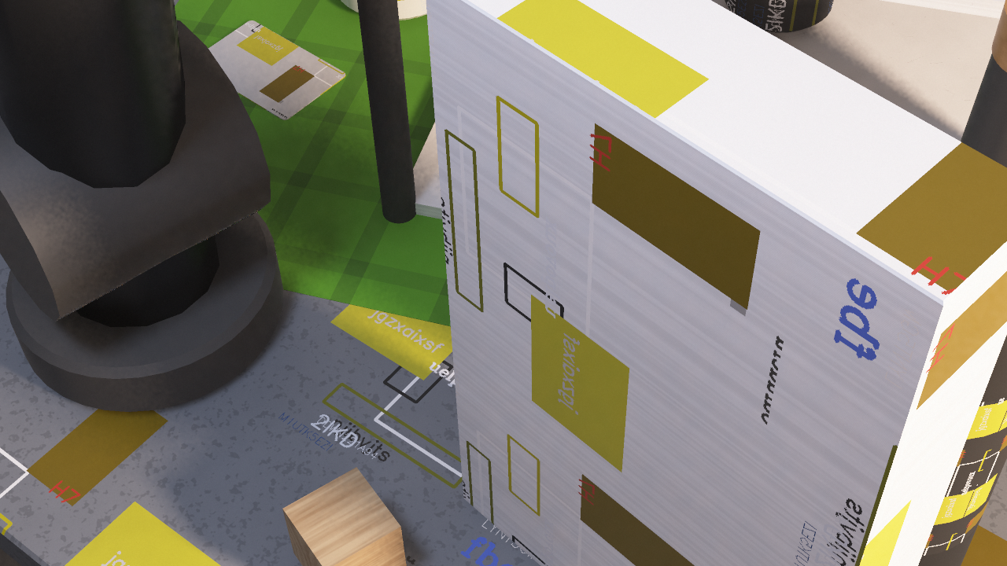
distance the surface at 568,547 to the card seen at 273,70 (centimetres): 40.2
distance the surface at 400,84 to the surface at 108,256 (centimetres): 17.7
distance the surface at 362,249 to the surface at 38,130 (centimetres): 22.8
